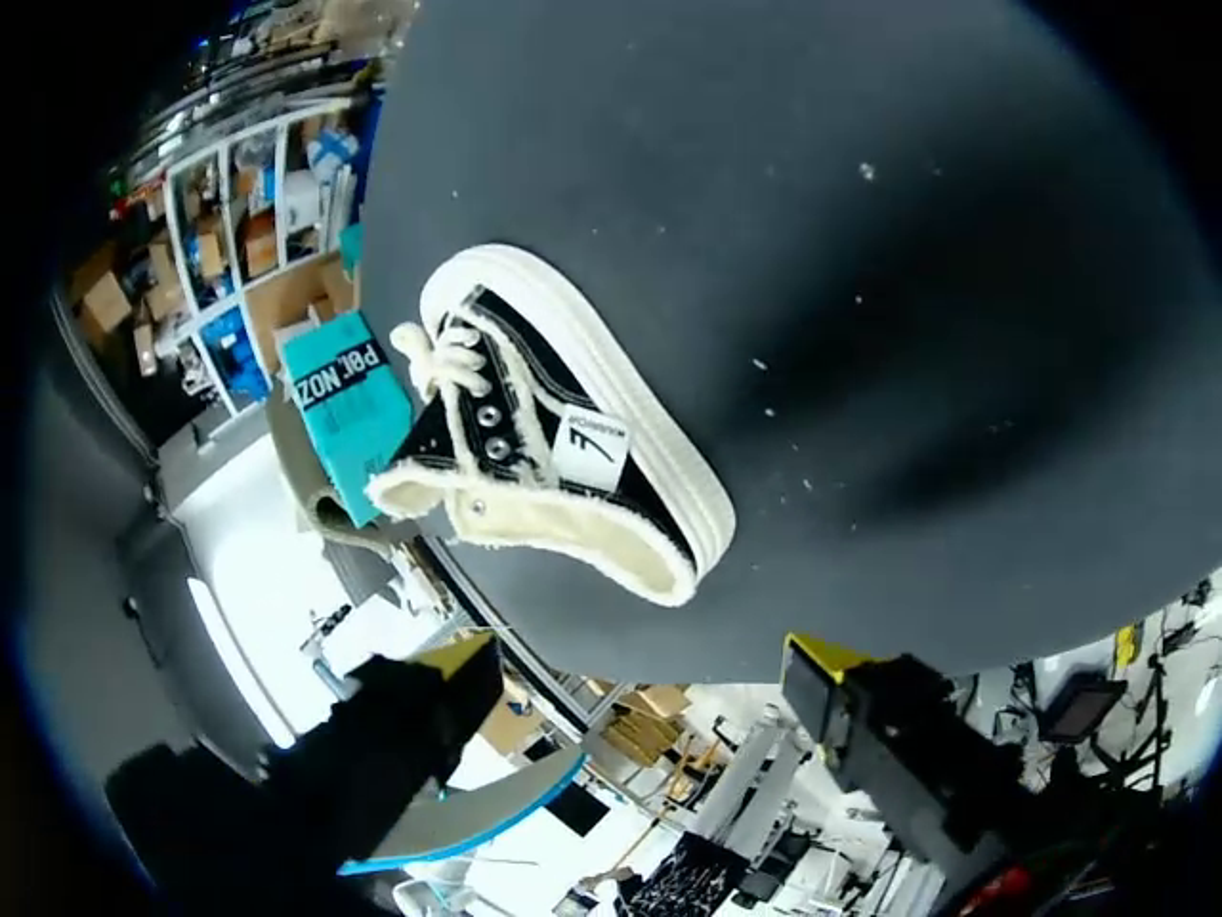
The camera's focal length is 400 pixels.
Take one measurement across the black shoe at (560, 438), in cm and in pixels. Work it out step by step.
Physical size ≈ 13.8 cm
Edges: (525, 546), (600, 319)
Apparent size = √((600 - 525)² + (546 - 319)²) = 239 px
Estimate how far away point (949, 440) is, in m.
0.121
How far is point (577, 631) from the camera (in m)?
0.505
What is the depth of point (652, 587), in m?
0.229
